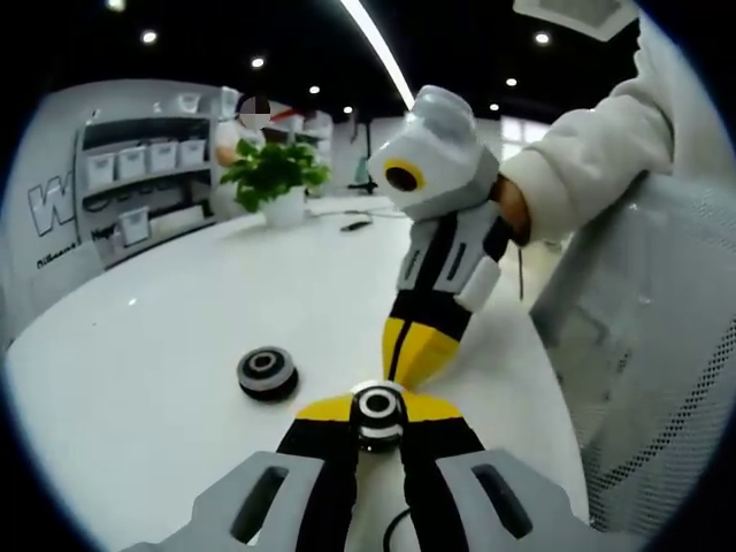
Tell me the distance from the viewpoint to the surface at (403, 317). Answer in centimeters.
The surface at (403, 317) sits about 15.7 centimeters away.

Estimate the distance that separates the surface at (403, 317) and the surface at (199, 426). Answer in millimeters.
approx 159 millimeters

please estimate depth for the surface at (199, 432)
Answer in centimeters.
Somewhere near 10.4 centimeters.

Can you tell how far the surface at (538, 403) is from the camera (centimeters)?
It's roughly 12.3 centimeters from the lens.

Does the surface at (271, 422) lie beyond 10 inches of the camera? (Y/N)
N

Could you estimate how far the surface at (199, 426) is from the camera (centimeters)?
The surface at (199, 426) sits about 10.9 centimeters away.

